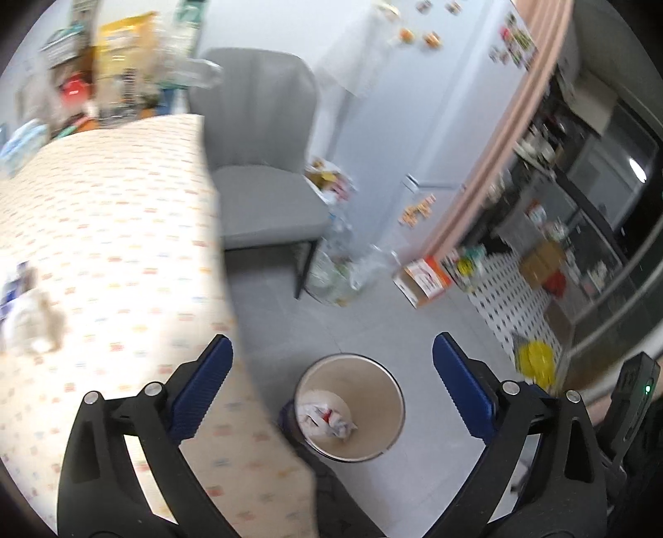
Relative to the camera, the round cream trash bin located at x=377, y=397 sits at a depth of 56 centimeters.
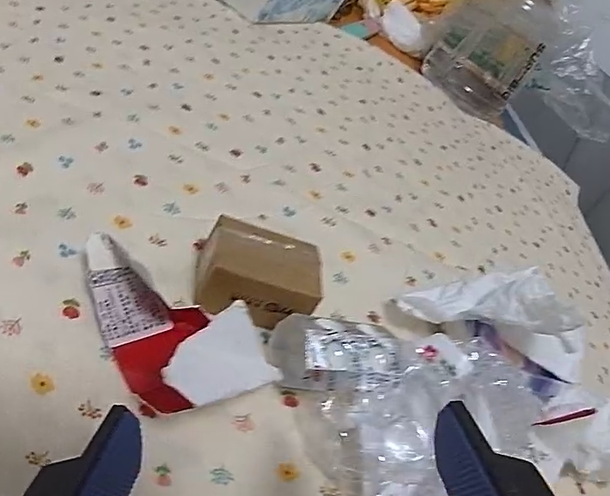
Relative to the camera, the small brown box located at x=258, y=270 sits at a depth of 20 centimeters.
